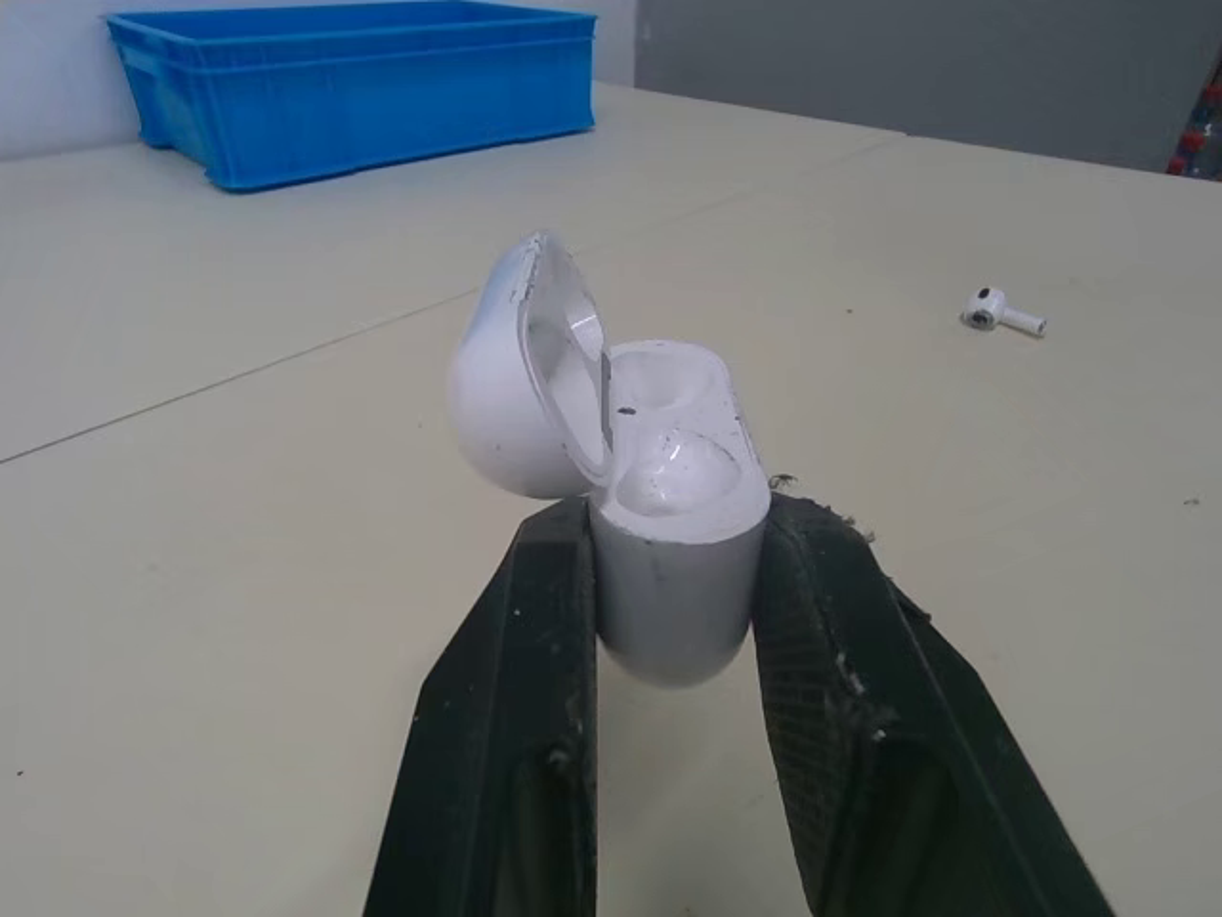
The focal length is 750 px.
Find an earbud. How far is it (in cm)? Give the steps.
Location: (986, 310)
Endpoints: (964, 306), (1036, 315)
Size in pixels = sqrt((1036 - 964)**2 + (315 - 306)**2) = 73 px
Actual size ~ 2.7 cm
Distance from the camera = focal length * actual size / size in pixels = 750 * 2.7 / 73 = 27.7 cm
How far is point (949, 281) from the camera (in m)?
0.334
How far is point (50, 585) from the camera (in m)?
0.178
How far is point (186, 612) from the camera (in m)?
0.171
